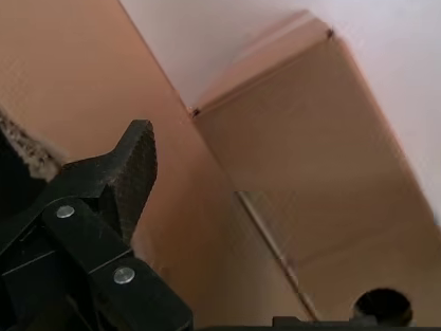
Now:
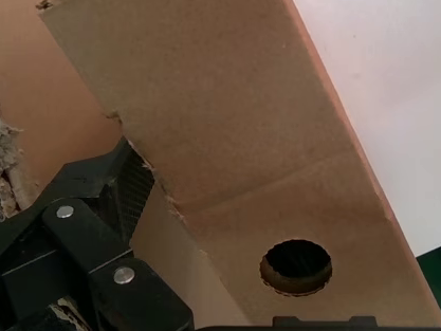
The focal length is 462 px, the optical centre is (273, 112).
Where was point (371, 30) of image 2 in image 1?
[422, 97]
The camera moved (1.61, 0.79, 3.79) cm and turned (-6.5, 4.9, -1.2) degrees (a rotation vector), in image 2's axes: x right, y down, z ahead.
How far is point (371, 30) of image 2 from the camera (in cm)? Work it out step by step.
Match in image 1: (422, 97)
Lens distortion: small
Without the rotation = (422, 97) rotated by (6.5, -4.9, 1.2) degrees = (381, 48)
Disparity in y = 48 − 30 = 18 px
Pixels from centre = 48 − 112 = -64 px
Depth = (focal length × move down − pixels from centre × move ahead) / disparity = (462 × 0.79 − (-64) × 3.79) / 18 = (364.98 − (-242.56)) / 18 = 607.54 / 18 = 33.8 cm
